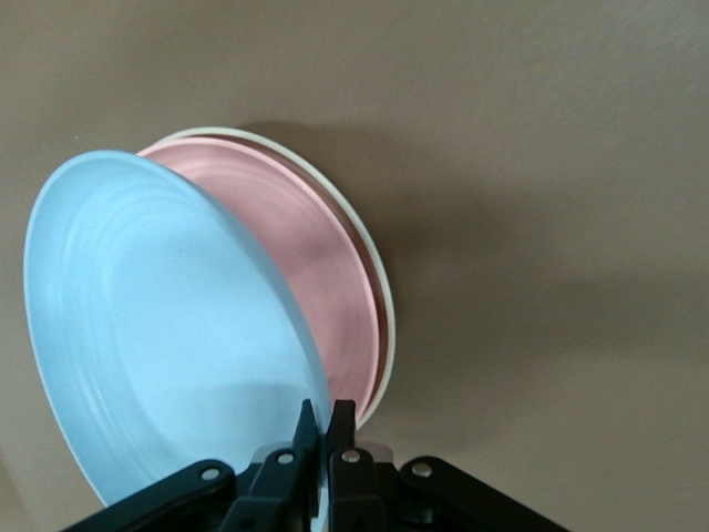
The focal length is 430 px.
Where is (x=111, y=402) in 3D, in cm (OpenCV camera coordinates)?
(-13.6, 7.5, 23.5)

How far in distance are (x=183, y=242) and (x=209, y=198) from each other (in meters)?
0.051

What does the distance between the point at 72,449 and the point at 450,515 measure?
223 mm

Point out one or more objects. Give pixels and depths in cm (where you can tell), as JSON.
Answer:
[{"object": "pink plate", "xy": [321, 288]}, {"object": "light blue plate", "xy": [166, 333], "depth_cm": 21.6}, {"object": "beige plate", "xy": [370, 266]}]

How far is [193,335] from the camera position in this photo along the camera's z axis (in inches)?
8.22

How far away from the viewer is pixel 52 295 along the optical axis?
221 millimetres

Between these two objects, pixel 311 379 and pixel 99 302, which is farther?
pixel 99 302

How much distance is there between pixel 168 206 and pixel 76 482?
1.260 ft

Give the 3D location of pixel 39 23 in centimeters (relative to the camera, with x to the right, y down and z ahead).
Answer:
(-20.3, -15.6, 27.2)

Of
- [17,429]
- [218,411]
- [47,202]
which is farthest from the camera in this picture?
[17,429]

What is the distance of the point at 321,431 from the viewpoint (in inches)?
5.75

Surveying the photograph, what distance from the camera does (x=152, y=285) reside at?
8.27 inches

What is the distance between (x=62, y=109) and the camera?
28.4cm

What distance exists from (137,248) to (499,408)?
7.86 inches

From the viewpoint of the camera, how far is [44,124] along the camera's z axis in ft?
0.970

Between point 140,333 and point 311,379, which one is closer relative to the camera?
point 311,379

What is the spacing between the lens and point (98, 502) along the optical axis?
1.338 feet

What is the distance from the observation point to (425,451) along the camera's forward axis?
0.805 feet
